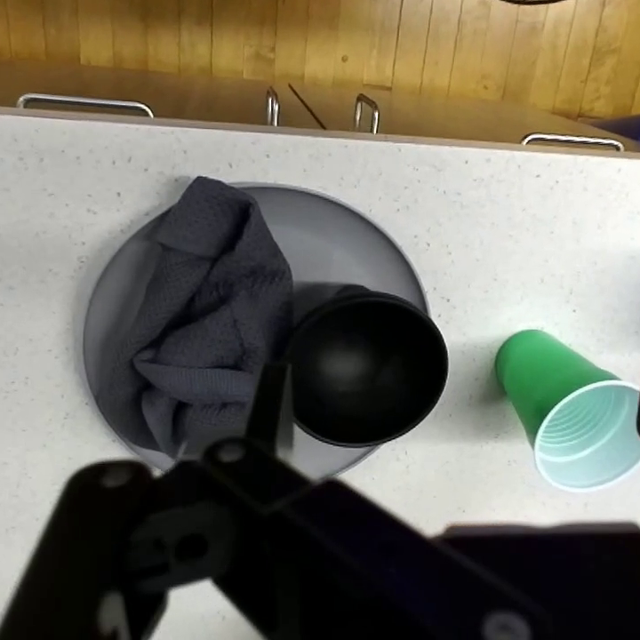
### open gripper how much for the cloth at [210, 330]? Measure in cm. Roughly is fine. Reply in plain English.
Something like 10 centimeters.

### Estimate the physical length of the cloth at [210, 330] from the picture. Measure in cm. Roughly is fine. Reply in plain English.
close to 20 centimeters

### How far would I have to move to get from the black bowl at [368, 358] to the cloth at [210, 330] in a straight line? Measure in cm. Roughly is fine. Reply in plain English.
Around 12 centimeters.

